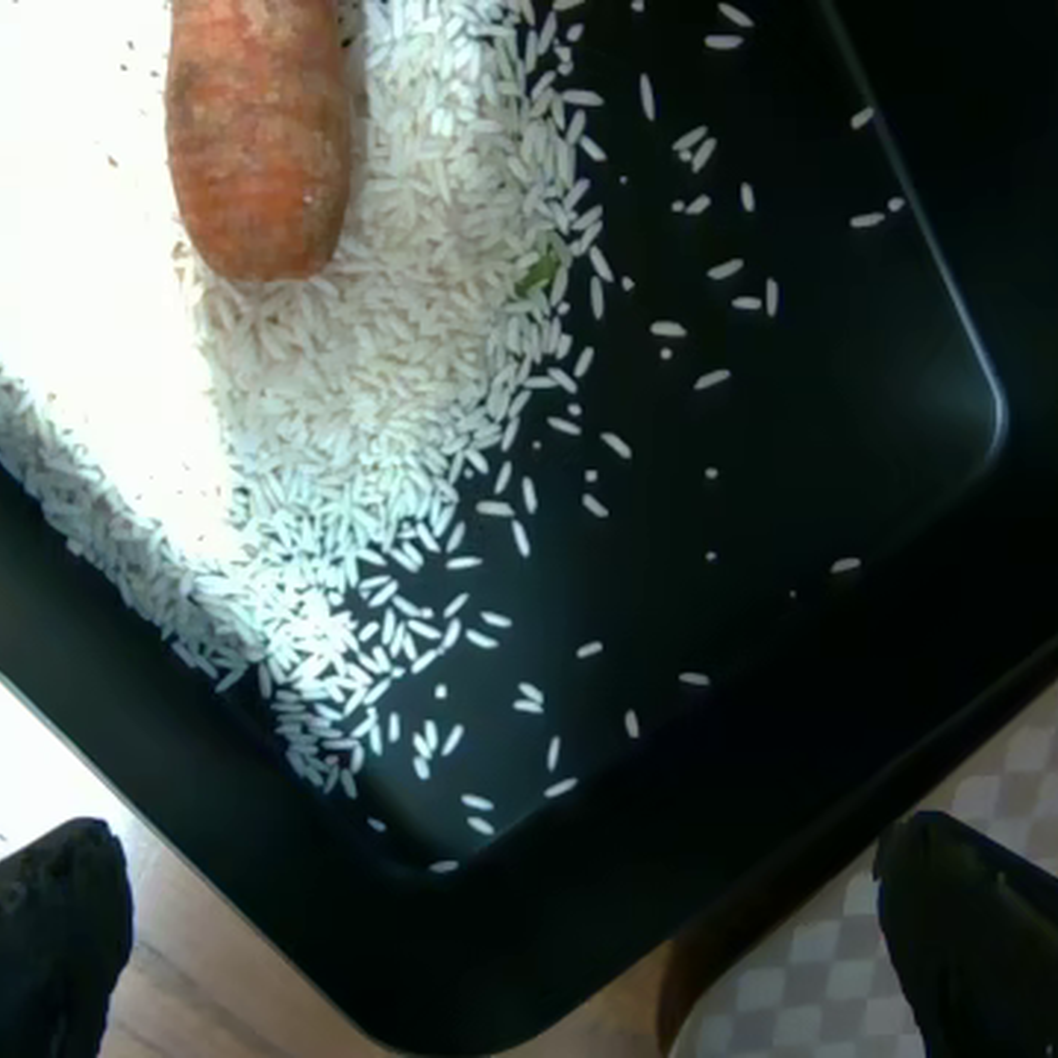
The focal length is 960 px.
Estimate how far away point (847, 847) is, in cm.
22.8
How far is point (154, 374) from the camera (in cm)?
16.3
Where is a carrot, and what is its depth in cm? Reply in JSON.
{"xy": [260, 121], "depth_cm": 13.1}
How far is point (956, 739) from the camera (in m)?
0.226
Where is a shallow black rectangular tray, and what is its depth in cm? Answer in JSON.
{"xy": [977, 412], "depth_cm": 20.5}
